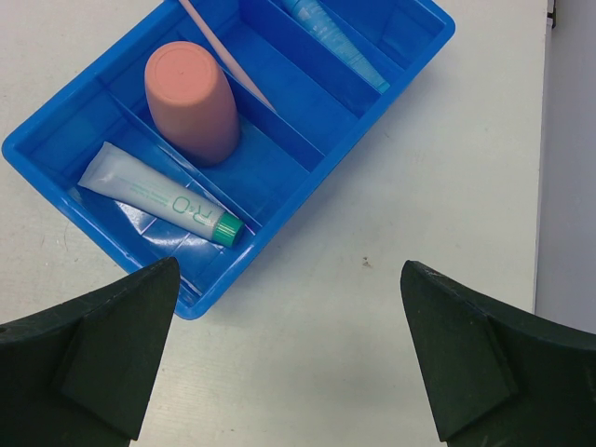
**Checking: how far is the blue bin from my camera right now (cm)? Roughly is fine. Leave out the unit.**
36

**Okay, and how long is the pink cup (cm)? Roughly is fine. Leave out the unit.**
11

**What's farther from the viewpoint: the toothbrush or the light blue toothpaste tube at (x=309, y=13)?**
light blue toothpaste tube

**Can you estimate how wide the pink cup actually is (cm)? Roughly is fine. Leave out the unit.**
6

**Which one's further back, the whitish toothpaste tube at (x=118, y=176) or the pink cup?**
whitish toothpaste tube

